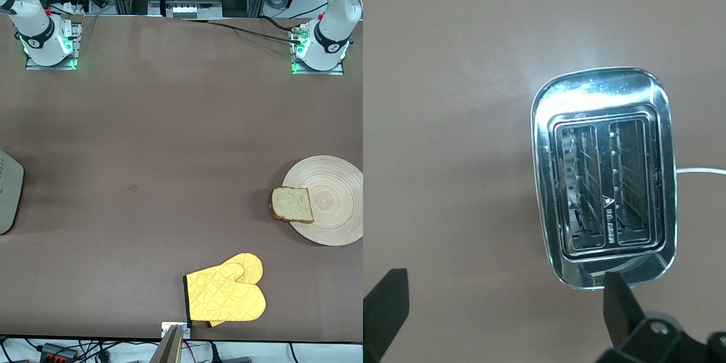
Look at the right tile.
- Which way must you shift to be aligned with the toaster at <605, 178>: left or right? Answer in a sentence.
- The toaster at <605, 178> lies to the gripper's right.
- What forward distance along the gripper's axis separates the fingertips from the toaster at <605, 178>? Answer in a sentence.
- The approach-axis offset between the TCP and the toaster at <605, 178> is 8.1 inches.
- Please tell me how far I should go up or down in the end effector's frame to center on the toaster at <605, 178>. Answer in a sentence.
- Looking through the wrist camera, the vertical separation between the gripper's forward line and the toaster at <605, 178> is 0.5 inches up.
